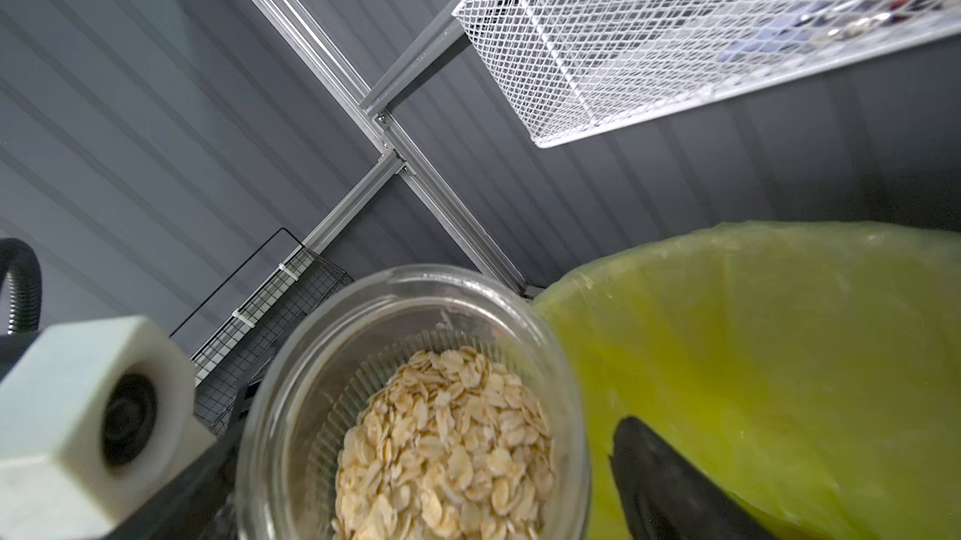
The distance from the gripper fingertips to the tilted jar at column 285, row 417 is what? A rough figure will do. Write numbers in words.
forty millimetres

